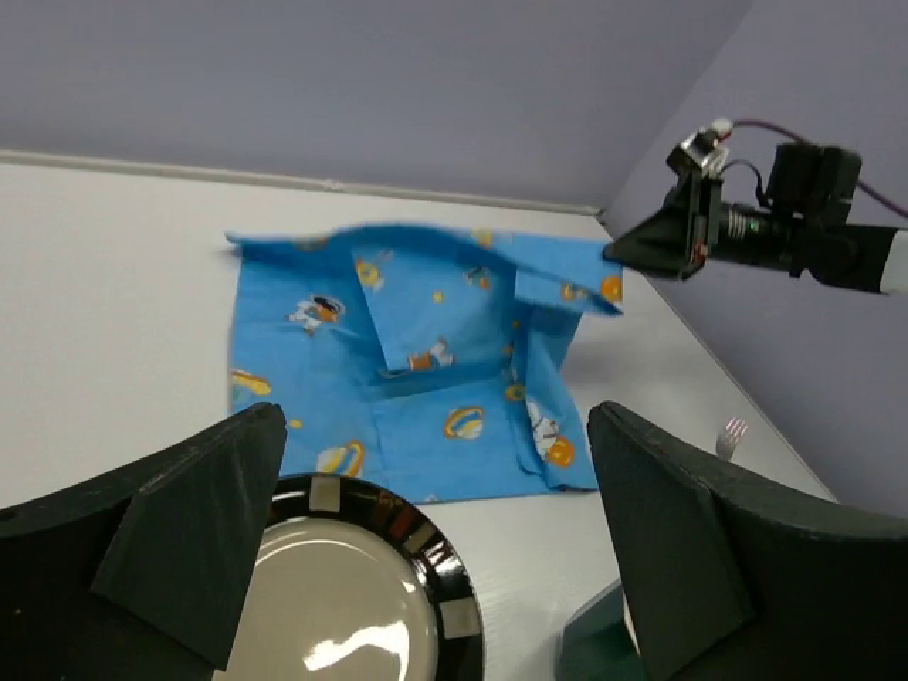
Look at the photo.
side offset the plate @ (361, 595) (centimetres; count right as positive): -6.3
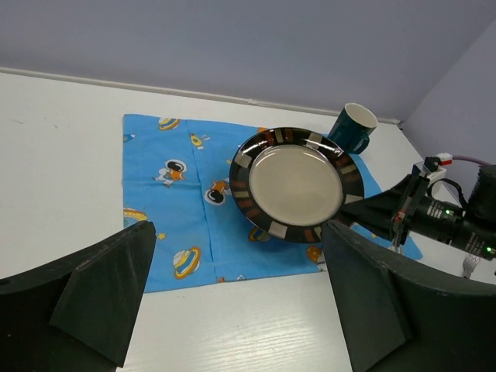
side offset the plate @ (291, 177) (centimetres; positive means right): +8.2
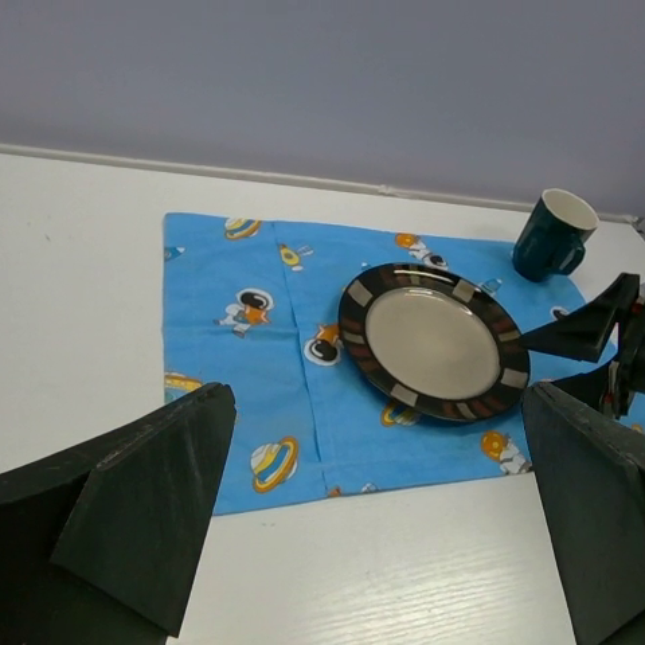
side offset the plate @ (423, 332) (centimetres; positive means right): +3.5
